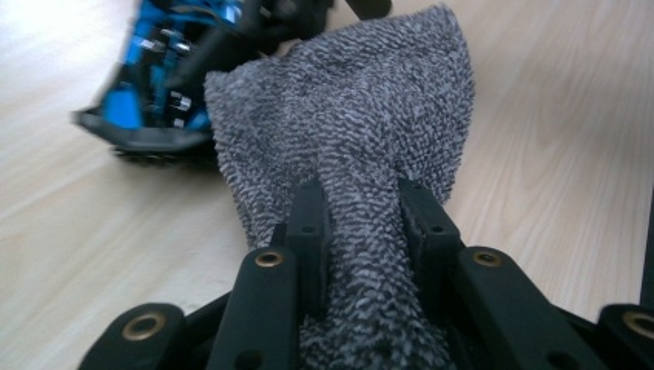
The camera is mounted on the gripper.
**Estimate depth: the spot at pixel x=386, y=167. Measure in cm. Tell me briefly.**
Approximately 9.5 centimetres.

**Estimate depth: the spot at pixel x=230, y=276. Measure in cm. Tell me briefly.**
Approximately 14.9 centimetres.

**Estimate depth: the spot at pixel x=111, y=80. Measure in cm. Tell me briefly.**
Approximately 16.3 centimetres.

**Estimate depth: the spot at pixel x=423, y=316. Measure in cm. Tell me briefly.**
Approximately 7.3 centimetres.

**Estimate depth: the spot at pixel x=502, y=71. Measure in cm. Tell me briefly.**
Approximately 26.0 centimetres.

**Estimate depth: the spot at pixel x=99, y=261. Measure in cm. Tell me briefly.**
Approximately 14.5 centimetres.

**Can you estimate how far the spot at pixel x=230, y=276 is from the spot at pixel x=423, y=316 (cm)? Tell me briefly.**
My estimate is 10.0 centimetres.

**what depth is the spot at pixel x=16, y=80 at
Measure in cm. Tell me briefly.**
It's roughly 18.8 centimetres from the lens.

